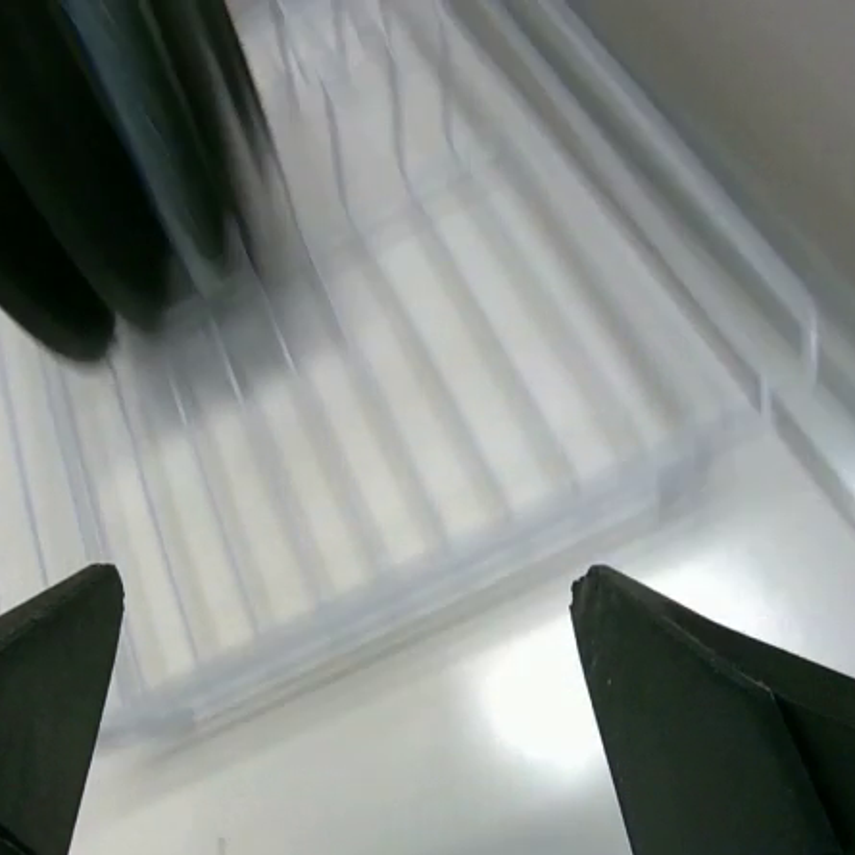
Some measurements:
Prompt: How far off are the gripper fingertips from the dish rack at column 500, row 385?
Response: 22.1 cm

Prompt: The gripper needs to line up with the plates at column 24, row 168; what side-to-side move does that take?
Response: 12.1 cm to the left

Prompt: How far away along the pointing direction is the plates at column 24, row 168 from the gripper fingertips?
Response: 18.9 cm

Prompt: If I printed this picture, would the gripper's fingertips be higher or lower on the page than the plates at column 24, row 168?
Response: lower

